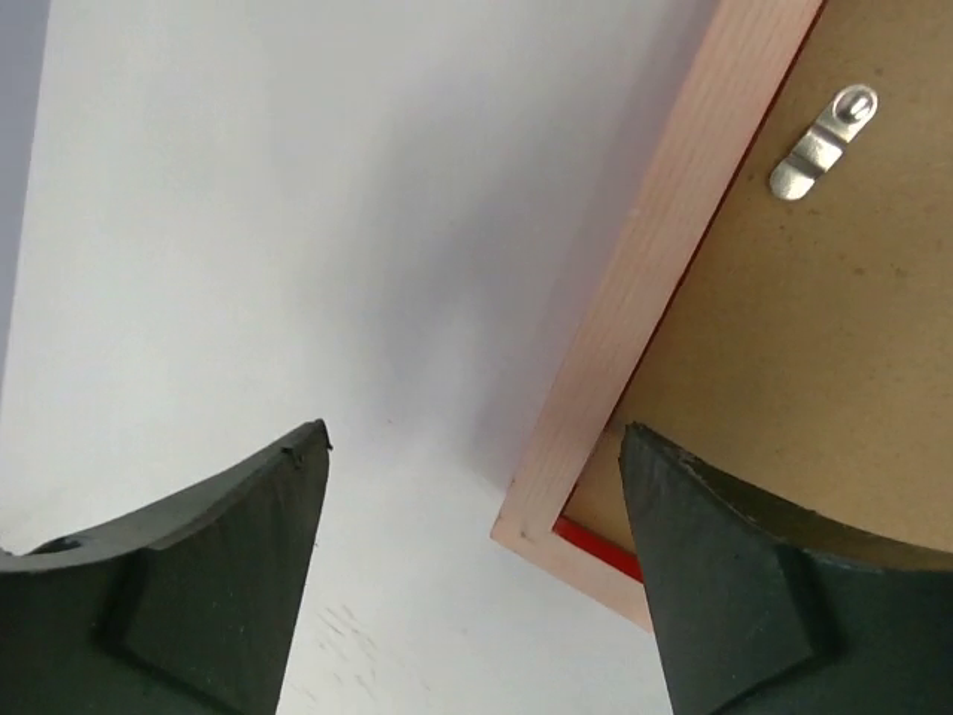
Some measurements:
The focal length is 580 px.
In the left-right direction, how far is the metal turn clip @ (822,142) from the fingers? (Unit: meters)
right 0.069 m
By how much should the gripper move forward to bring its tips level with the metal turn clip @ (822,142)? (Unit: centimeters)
2.1 cm
